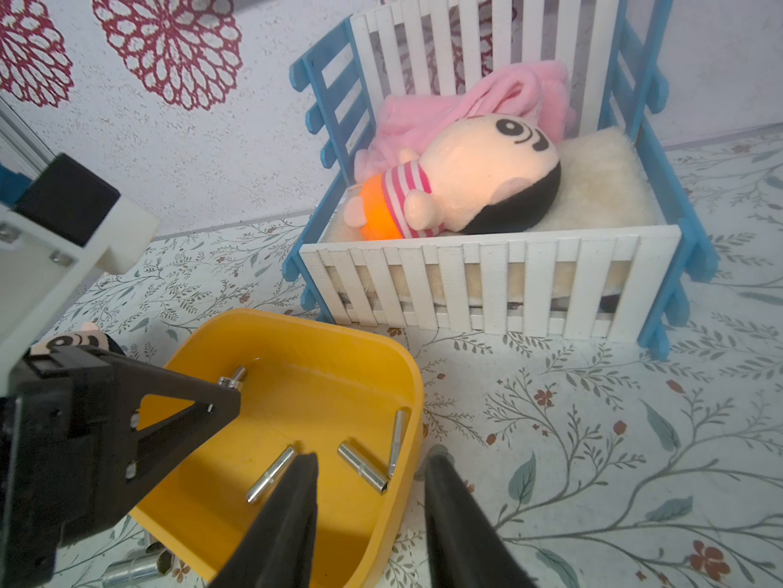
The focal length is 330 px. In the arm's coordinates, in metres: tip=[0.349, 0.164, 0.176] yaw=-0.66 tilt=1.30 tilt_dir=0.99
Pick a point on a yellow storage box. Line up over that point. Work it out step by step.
Yellow storage box: at (310, 326)
Where the gripper would land: (449, 579)
Offset right in the picture ≈ -0.085 m
Offset up in the picture ≈ 0.157 m
Picture right, in the arm's axes = (cos(yaw), sin(yaw)) = (cos(-0.66), sin(-0.66)) = (0.790, -0.613)
Picture up, in the arm's axes = (-sin(yaw), cos(yaw)) = (0.613, 0.790)
Move = offset right × picture right + offset up × picture up = -0.085 × (0.790, -0.613) + 0.157 × (0.613, 0.790) = (0.029, 0.176) m
Goal = tip + move = (0.349, 0.164) + (0.029, 0.176) = (0.378, 0.340) m
Length of the move = √(0.029² + 0.176²) = 0.178 m
Already lined up (within 0.02 m)? 0.178 ≥ 0.02, so no
